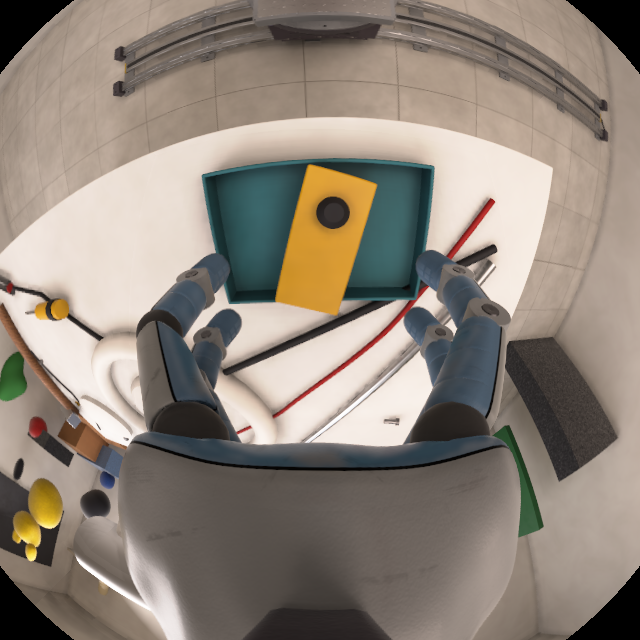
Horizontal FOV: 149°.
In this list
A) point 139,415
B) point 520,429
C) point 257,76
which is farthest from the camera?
point 520,429

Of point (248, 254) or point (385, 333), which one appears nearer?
point (248, 254)

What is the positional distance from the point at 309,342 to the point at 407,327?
217 millimetres

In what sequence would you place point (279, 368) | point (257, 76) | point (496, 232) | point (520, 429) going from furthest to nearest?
point (520, 429)
point (257, 76)
point (279, 368)
point (496, 232)

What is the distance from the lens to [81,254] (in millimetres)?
246

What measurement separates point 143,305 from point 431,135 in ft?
1.44

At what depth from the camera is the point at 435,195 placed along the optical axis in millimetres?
217

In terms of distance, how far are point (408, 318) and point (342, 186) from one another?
0.412 feet

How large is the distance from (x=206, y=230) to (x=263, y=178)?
0.295 ft

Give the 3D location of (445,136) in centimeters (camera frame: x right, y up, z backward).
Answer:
(12.9, 18.8, -17.6)

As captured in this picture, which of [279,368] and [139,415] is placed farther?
[139,415]

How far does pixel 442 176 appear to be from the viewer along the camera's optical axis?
0.20 metres

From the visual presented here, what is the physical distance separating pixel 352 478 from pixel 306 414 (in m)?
0.47

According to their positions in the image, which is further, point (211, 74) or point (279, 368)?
point (211, 74)

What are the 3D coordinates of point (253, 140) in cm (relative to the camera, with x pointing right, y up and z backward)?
(-6.5, 17.7, -18.8)

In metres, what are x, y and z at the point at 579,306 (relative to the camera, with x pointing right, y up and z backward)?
(1.876, 0.098, -1.033)

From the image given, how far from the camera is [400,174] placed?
0.20m

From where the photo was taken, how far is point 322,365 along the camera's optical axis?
0.37 metres

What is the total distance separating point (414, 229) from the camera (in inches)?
9.43

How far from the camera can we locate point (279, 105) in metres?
0.65

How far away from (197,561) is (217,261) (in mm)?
121

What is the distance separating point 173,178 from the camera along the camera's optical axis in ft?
0.67

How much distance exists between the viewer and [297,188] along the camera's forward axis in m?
0.22
